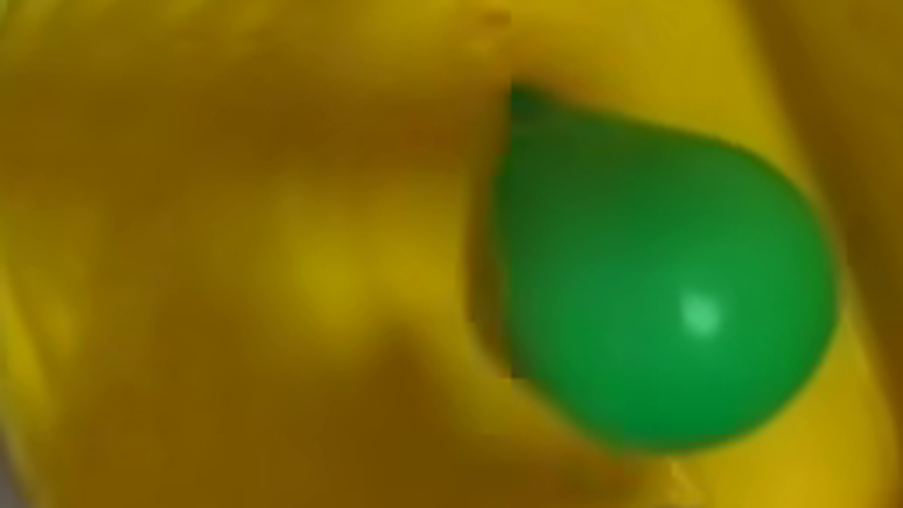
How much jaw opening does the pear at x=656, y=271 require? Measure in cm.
About 7.2 cm.
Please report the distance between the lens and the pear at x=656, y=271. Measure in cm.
I'd say 24.7 cm.
